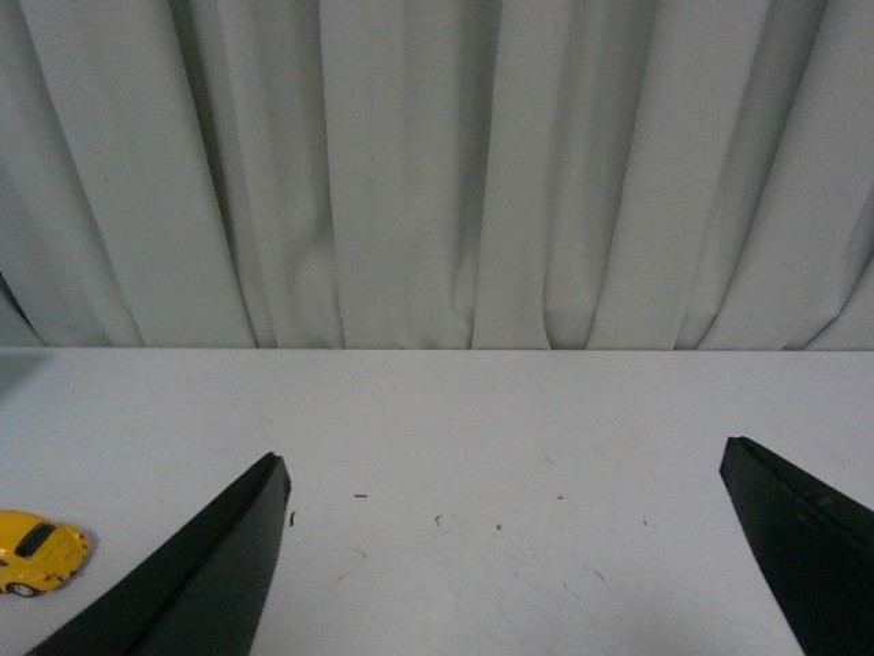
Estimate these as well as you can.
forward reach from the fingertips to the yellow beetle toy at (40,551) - 151 mm
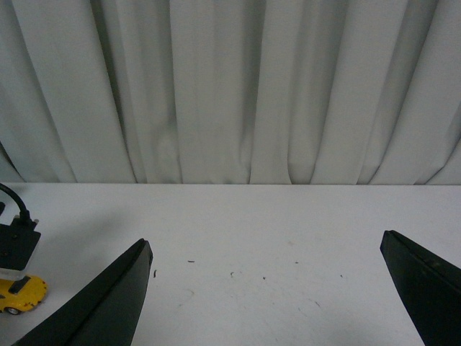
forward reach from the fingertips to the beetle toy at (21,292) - 150 mm
